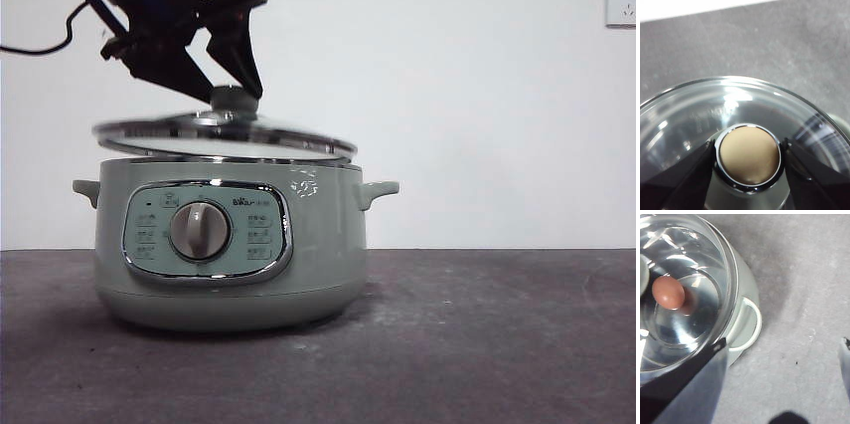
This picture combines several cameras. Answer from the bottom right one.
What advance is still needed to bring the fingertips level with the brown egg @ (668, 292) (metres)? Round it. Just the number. 0.24
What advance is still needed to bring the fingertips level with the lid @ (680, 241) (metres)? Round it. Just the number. 0.27
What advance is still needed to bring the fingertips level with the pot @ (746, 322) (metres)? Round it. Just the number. 0.19
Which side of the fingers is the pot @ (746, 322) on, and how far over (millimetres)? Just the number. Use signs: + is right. -50
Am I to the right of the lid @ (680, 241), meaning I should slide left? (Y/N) Y
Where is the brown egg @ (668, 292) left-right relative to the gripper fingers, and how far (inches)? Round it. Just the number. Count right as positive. -7
